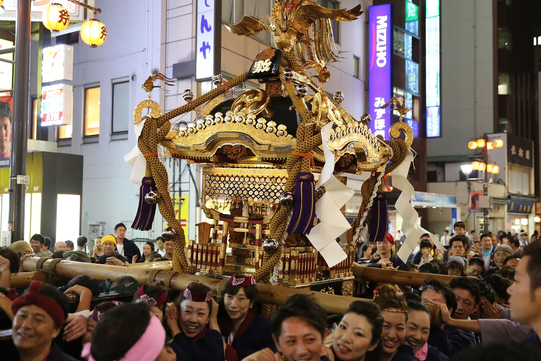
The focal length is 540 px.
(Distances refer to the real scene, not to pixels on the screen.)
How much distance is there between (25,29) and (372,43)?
1263cm

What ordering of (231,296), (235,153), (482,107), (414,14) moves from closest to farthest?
(231,296)
(235,153)
(414,14)
(482,107)

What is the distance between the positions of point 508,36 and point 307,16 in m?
29.0

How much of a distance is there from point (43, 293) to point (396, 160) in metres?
3.79

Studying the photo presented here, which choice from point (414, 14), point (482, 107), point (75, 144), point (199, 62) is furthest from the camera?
point (482, 107)

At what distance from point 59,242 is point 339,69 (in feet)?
35.4

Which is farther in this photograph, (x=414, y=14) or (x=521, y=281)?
(x=414, y=14)

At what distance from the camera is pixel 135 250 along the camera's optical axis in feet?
27.7

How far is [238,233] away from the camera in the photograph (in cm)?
542

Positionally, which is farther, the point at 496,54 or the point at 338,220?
the point at 496,54

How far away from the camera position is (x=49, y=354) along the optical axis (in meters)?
2.51

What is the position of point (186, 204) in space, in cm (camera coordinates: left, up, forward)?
(198, -57, 1281)

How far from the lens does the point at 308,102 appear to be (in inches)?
193

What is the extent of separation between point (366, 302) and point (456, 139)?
27379 millimetres

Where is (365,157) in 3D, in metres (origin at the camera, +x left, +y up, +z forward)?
(-0.86, 0.21, 4.97)

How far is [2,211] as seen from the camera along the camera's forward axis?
39.0 feet

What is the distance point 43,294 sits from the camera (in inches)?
104

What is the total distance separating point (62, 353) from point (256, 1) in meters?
12.7

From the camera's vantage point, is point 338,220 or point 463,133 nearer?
point 338,220

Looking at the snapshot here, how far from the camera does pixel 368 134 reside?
4.99m

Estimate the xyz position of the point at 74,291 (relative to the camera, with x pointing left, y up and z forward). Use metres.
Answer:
(1.28, -0.73, 3.53)

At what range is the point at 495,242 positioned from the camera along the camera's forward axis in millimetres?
11585

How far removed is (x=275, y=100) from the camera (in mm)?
4960
